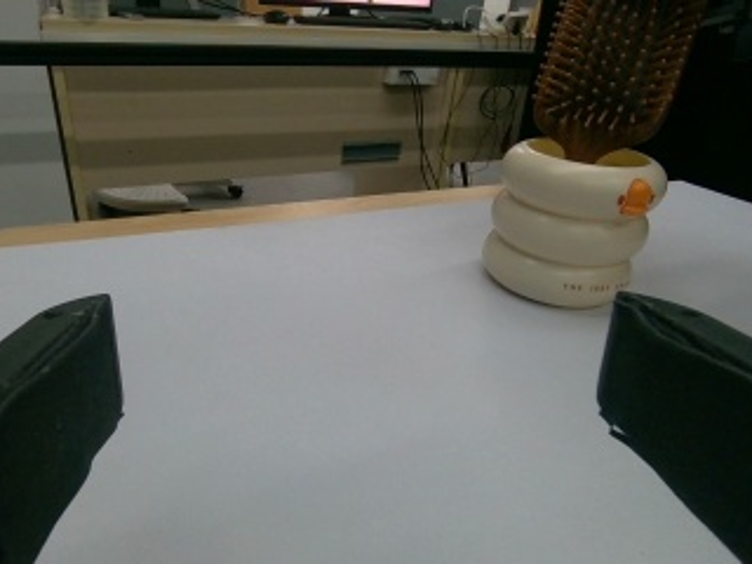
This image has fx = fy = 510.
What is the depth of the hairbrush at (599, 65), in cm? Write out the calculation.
Real span ≈ 8.3 cm
Edges: (548, 47), (674, 93)
Span in the image = √((674 − 548)² + (93 − 47)²) = 134 px
Depth = focal length × real span / span in the image = 510 × 8.3 / 134 = 31.6 cm
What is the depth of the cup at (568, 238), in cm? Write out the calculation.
Real span ≈ 9.7 cm
Edges: (552, 306), (588, 162)
Span in the image = √((588 − 552)² + (306 − 162)²) = 148 px
Depth = focal length × real span / span in the image = 510 × 9.7 / 148 = 33.4 cm
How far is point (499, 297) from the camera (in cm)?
36.4
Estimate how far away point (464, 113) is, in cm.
168.3
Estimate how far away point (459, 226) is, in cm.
48.2
